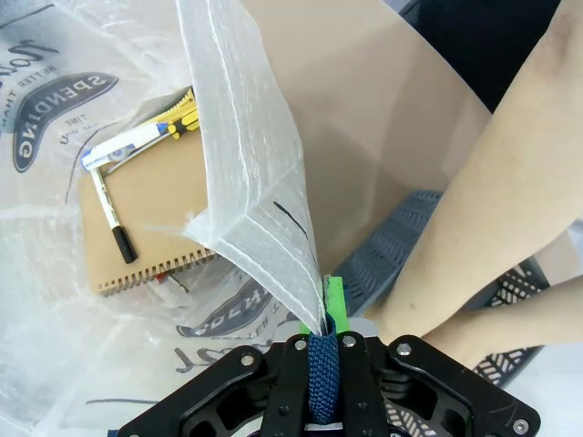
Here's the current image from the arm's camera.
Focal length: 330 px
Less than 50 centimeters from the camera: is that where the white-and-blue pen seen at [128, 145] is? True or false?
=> True
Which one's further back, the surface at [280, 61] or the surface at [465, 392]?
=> The surface at [280, 61]
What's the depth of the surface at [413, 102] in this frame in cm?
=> 35.0 centimeters
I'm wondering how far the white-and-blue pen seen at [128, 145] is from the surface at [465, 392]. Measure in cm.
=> 24.0 centimeters
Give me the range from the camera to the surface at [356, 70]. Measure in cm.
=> 34.7 centimeters
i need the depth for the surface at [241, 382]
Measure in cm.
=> 9.2 centimeters
